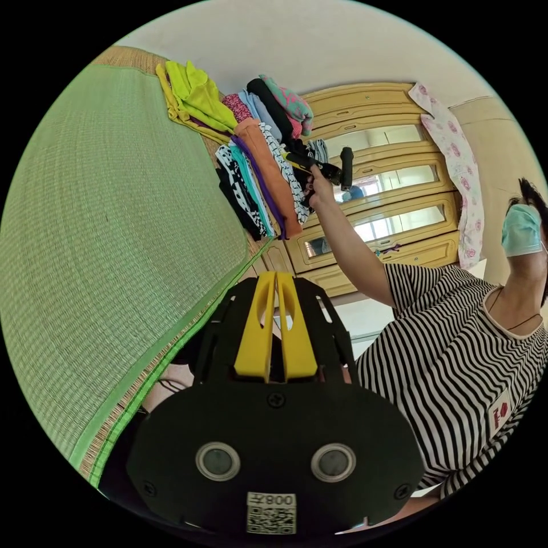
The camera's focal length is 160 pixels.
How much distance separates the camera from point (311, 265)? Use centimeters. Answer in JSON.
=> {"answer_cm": 156.4}
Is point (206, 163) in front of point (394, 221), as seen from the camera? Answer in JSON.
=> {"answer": true}
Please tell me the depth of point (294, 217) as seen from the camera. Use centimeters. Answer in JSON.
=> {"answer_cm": 49.7}
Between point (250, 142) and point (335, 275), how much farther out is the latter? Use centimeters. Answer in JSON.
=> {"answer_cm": 107.9}
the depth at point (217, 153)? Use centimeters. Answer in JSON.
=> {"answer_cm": 41.3}
